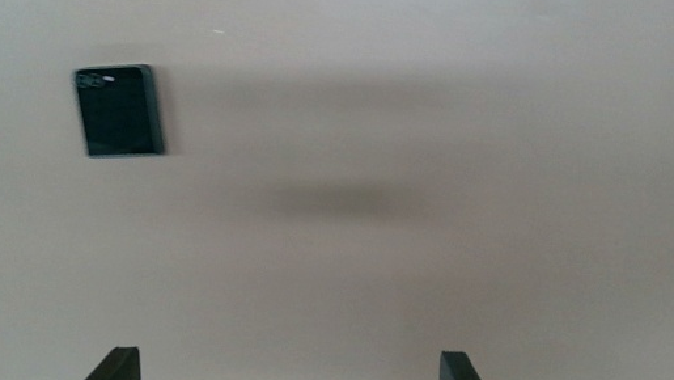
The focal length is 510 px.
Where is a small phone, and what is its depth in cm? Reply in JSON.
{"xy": [117, 95], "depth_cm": 45.2}
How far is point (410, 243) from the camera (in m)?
0.478
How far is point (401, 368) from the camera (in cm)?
52.1
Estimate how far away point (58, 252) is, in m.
0.523
